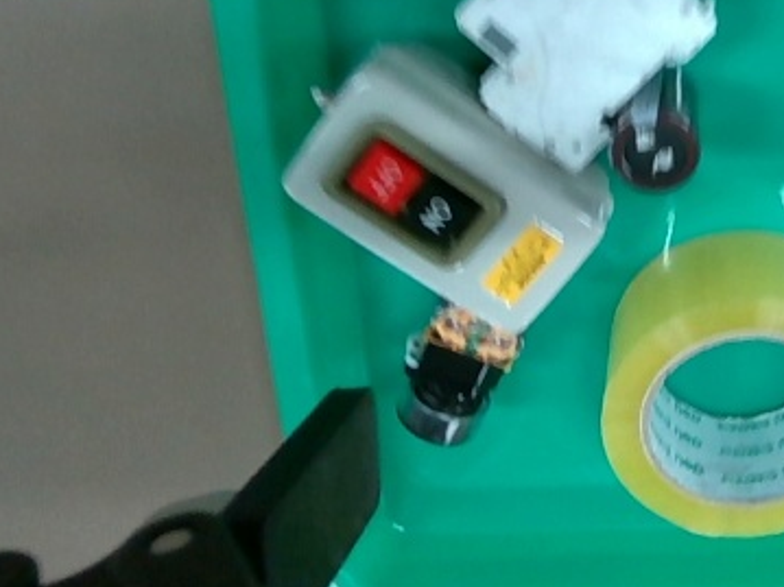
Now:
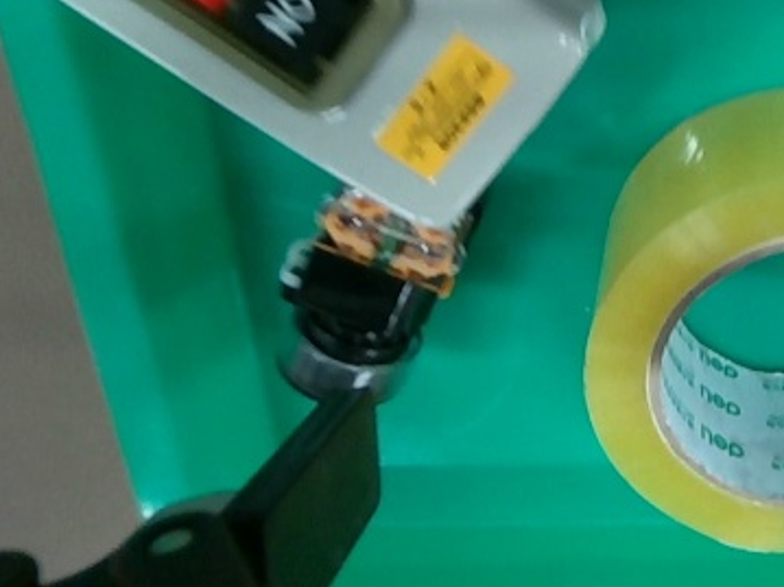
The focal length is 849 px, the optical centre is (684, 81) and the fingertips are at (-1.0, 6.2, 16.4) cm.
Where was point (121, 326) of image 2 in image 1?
[301, 392]
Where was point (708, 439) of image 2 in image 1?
[679, 462]
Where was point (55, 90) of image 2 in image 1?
[278, 250]
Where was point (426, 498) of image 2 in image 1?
[486, 511]
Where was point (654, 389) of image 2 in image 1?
[644, 429]
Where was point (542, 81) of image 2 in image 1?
[578, 247]
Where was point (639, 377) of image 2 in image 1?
[635, 421]
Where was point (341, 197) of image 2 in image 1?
[447, 310]
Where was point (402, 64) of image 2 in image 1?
[499, 240]
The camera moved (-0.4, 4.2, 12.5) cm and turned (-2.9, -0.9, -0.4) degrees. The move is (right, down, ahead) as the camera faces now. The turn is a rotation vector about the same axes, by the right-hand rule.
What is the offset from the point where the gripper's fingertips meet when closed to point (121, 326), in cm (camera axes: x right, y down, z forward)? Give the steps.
In image 1: (301, 392)
Lens distortion: small
Corrected for the turn = (301, 392) rotated by (2.9, 0.9, 0.4) degrees = (321, 340)
Parallax in x = 321 - 121 = 200 px
Pixels from centre = 321 - 684 = -363 px
Depth = (focal length * move right - pixels from centre * move ahead) / parallax = (849 * (-0.4) - (-363) * 12.5) / 200 = (-339.6 - (-4537.5)) / 200 = 4197.9 / 200 = 21.0 cm
Right of the camera: about -14.1 cm
Down from the camera: about 6.1 cm
From the fingertips = (right, down, depth) - fingertips = (-14.1, 6.1, 21.0) - (-1.0, 6.2, 16.4) = (-13.1, -0.1, 4.6) cm
Is that point where the fingertips would close? no
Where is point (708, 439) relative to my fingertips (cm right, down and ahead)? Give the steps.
In image 1: (679, 462)
Lens distortion: small, but the point shifts too little to triangulate reliably
Depth by eye: about 21.9 cm
Right of the camera = (x - centre x) * depth / focal length = (708 - 684) * 21.9 / 849 = 0.6 cm
Down from the camera = (y - centre y) * depth / focal length = (439 - 81) * 21.9 / 849 = 9.2 cm
From the fingertips = (right, down, depth) - fingertips = (0.6, 9.2, 21.9) - (-1.0, 6.2, 16.4) = (1.6, 3.0, 5.5) cm
Is that point where the fingertips would close? no
